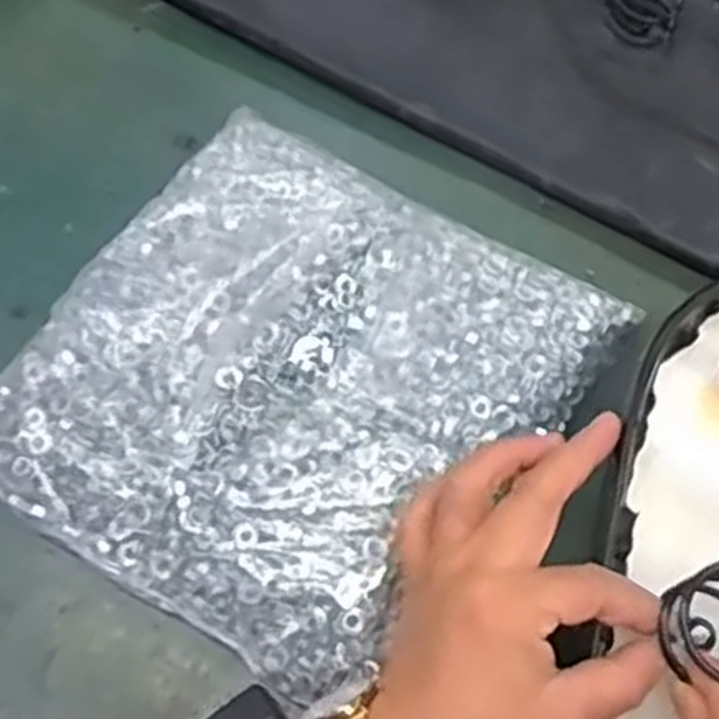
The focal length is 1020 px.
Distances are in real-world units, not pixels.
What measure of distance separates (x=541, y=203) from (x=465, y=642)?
279 mm

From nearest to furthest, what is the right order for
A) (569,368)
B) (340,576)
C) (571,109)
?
(340,576) → (569,368) → (571,109)

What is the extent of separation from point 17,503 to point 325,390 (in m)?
0.157

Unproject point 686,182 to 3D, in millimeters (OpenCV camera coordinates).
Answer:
(183, -99, 559)

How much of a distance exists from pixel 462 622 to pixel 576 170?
0.294 m

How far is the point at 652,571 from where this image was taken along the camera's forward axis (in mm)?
415

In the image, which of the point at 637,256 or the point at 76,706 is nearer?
the point at 76,706

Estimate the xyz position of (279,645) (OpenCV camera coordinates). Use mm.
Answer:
(-35, 127, 460)

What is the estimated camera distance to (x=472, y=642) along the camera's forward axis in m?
0.363

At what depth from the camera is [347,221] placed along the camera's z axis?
52.8 cm

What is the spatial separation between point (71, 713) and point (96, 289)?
0.662 ft

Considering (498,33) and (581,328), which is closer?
(581,328)

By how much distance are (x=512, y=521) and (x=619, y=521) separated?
5.0 cm

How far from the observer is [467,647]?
0.363m

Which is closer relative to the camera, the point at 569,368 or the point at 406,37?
the point at 569,368

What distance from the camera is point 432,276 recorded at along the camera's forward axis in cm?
51.3

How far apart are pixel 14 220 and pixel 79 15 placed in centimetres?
15.7

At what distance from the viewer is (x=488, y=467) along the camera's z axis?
41.2cm

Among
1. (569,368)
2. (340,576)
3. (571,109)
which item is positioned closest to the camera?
(340,576)

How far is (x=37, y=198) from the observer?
582 mm

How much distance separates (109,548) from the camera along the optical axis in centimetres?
48.2

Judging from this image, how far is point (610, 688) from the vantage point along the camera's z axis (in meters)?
0.376

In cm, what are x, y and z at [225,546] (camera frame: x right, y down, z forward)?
(-6.0, 8.4, 46.9)
